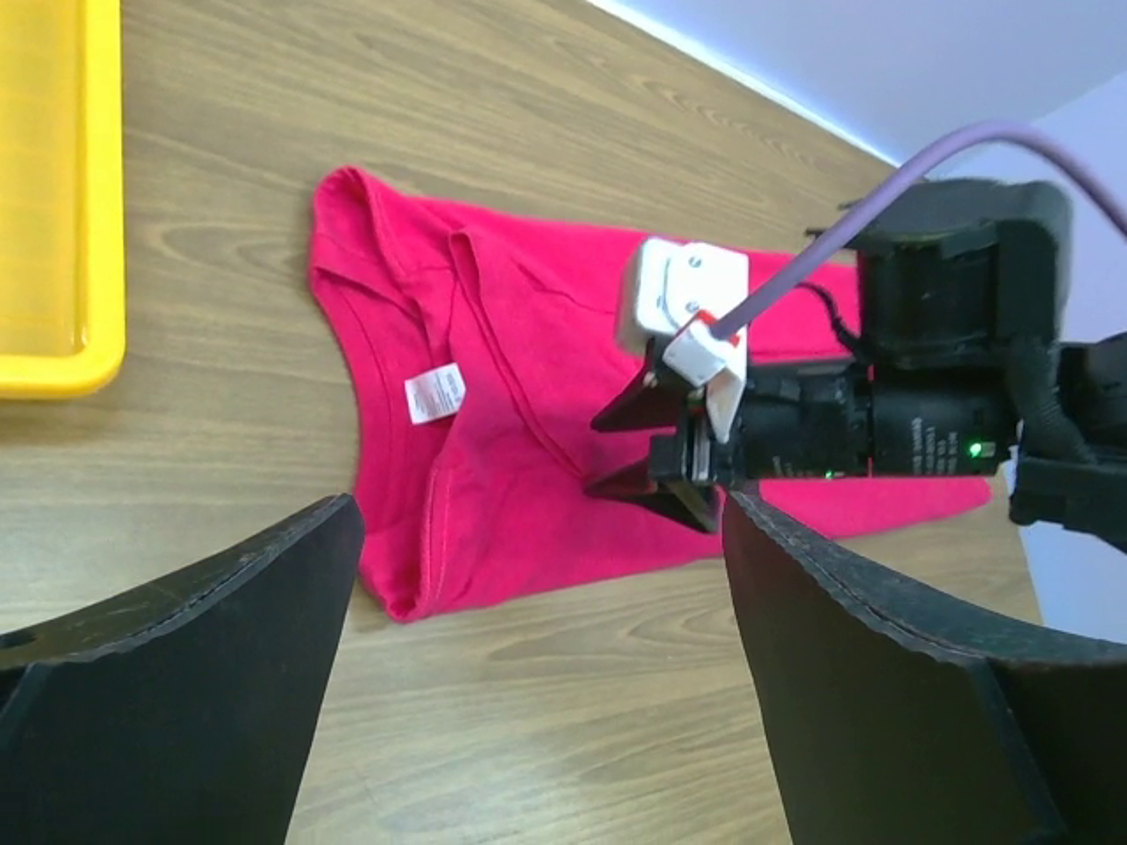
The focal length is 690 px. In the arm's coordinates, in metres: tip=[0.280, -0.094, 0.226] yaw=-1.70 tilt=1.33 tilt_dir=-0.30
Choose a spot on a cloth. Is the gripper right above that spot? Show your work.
Cloth: pixel (479, 514)
Spot straight below the gripper: (294, 615)
Gap right in the image ≈ 0.077 m
Gap up in the image ≈ 0.052 m
Image right, in the arm's axes = (cos(yaw), sin(yaw)) = (cos(-1.70), sin(-1.70)) = (-0.129, -0.992)
Image up, in the arm's axes = (-sin(yaw), cos(yaw)) = (0.992, -0.129)
Move = gap right · image right + gap up · image up = 0.077 · (-0.129, -0.992) + 0.052 · (0.992, -0.129) = (0.042, -0.083) m
New position = tip + move = (0.280, -0.094) + (0.042, -0.083) = (0.322, -0.177) m
Length of the move = √(0.042² + (-0.083)²) = 0.093 m
Lined up (within 0.02 m)? 0.093 ≥ 0.02, so no
